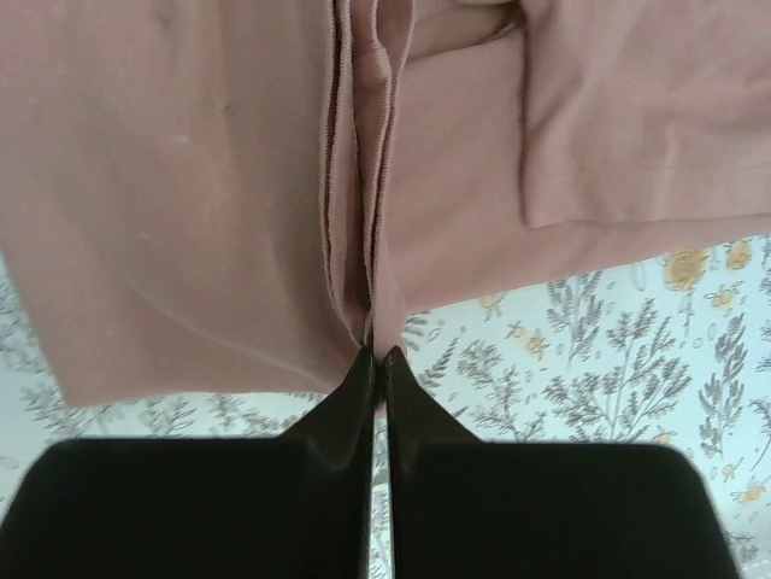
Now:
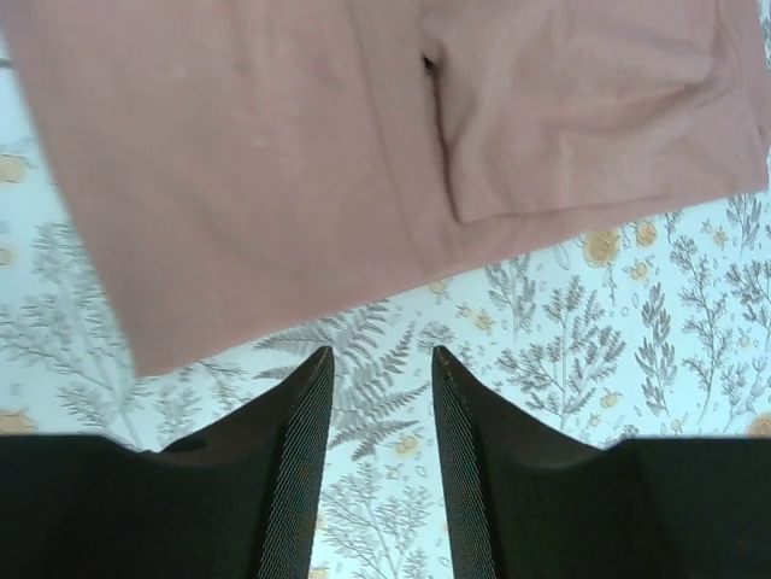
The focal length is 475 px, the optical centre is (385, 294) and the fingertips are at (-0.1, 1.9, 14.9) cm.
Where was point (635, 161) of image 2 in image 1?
[750, 169]
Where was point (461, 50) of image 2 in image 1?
[576, 5]
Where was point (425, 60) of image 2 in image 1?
[519, 8]
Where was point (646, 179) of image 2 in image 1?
[758, 192]
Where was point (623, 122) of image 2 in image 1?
[745, 118]
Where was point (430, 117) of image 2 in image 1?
[515, 87]
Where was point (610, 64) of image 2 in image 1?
[753, 40]
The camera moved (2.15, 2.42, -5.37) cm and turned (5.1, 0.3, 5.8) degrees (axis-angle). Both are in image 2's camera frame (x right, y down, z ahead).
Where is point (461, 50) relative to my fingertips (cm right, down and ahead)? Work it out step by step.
In image 1: (576, 5)
Lens distortion: small
Without the rotation = (576, 5) rotated by (-5.1, -0.3, -5.8) degrees = (537, 44)
Shift in x = 537 − 461 = 76 px
Pixels from centre = 537 − 385 = 152 px
Depth = (focal length × move right − pixels from centre × move ahead) ÷ shift = (475 × 2.15 − 152 × (-5.37)) ÷ 76 = (1021.25 − (-816.24)) ÷ 76 = 1837.49 ÷ 76 = 24.2 cm
Right of the camera ≈ 3.9 cm
Down from the camera ≈ -12.6 cm
From the fingertips = (right, down, depth) − fingertips = (3.9, -12.6, 24.2) − (-0.1, 1.9, 14.9) = (4.0, -14.5, 9.3) cm
Between the fingers? no
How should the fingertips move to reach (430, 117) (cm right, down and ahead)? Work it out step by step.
In image 1: (515, 87)
Lens distortion: small
Without the rotation = (515, 87) rotated by (-5.1, -0.3, -5.8) degrees = (489, 124)
Shift in x = 489 − 430 = 59 px
Pixels from centre = 489 − 385 = 104 px
Depth = (focal length × move right − pixels from centre × move ahead) ÷ shift = (475 × 2.15 − 104 × (-5.37)) ÷ 59 = (1021.25 − (-558.48)) ÷ 59 = 1579.73 ÷ 59 = 26.8 cm
Right of the camera = (x − centre x) × depth ÷ focal length = (430 − 385) × 26.8 ÷ 475 = 2.5 cm
Down from the camera = (y − centre y) × depth ÷ focal length = (117 − 294) × 26.8 ÷ 475 = -10.0 cm
From the fingertips = (right, down, depth) − fingertips = (2.5, -10.0, 26.8) − (-0.1, 1.9, 14.9) = (2.6, -11.9, 11.9) cm
Between the fingers? no
